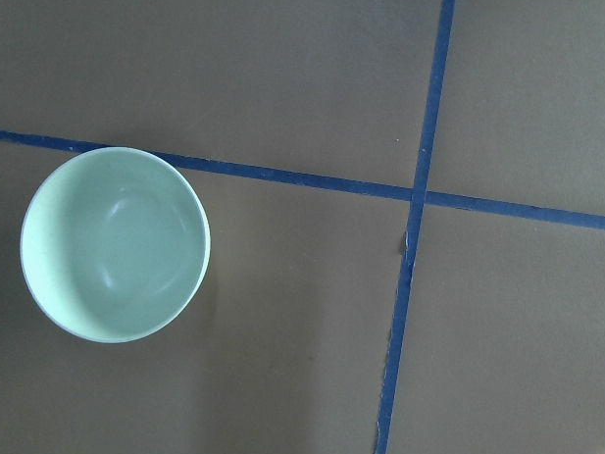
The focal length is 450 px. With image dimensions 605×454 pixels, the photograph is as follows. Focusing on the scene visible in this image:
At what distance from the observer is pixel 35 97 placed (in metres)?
0.387

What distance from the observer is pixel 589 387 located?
339mm

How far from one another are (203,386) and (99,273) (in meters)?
0.124

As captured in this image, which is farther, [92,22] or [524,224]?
[92,22]

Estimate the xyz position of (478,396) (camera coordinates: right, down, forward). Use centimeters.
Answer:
(13.4, 13.0, 34.6)

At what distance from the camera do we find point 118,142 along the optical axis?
38.0cm

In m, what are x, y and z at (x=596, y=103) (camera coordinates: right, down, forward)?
(0.226, -0.095, 0.344)

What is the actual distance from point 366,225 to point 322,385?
13.1cm

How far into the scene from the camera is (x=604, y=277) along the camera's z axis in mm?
340

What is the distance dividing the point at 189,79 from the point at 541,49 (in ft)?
0.921

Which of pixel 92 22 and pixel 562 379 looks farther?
pixel 92 22

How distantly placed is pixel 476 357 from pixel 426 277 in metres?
0.072

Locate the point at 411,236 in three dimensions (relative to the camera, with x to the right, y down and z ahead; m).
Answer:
(0.085, 0.008, 0.354)

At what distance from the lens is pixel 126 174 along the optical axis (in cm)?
34.5

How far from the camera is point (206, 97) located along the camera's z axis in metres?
0.373

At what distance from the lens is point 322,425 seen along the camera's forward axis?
1.168 feet

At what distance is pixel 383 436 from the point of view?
13.83 inches

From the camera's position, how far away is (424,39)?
0.357 meters

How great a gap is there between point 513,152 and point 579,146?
0.164 feet

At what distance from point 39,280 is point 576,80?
16.93 inches
